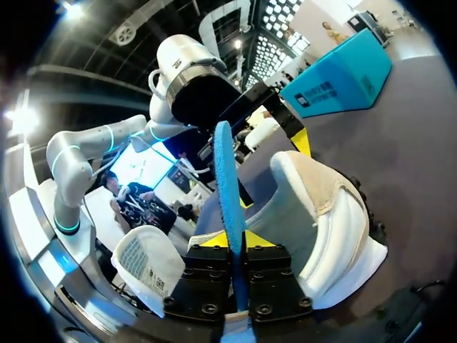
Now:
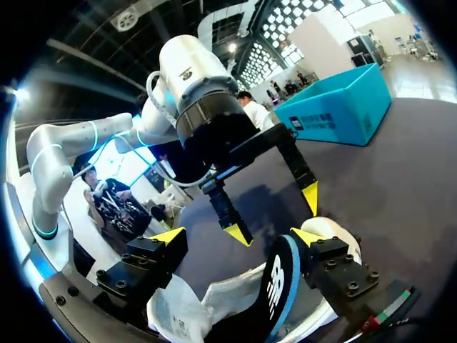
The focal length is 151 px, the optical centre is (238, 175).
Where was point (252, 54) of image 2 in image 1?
[259, 48]
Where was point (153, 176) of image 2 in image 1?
[177, 178]
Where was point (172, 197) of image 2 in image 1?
[198, 196]
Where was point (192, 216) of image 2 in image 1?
[211, 205]
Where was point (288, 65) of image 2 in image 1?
[296, 53]
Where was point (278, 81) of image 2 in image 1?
[290, 71]
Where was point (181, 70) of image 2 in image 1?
[173, 62]
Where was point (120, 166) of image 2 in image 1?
[142, 170]
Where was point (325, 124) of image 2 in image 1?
[327, 94]
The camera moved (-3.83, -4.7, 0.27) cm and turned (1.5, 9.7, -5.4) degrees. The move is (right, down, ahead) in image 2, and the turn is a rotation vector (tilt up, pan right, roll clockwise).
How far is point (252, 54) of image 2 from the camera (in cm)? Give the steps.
In image 1: (259, 48)
Lens distortion: too large to triangulate
Depth by eye ≈ 587.8 cm
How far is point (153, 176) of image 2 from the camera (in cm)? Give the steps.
In image 1: (177, 178)
Lens distortion: too large to triangulate
Depth by eye ≈ 416.2 cm
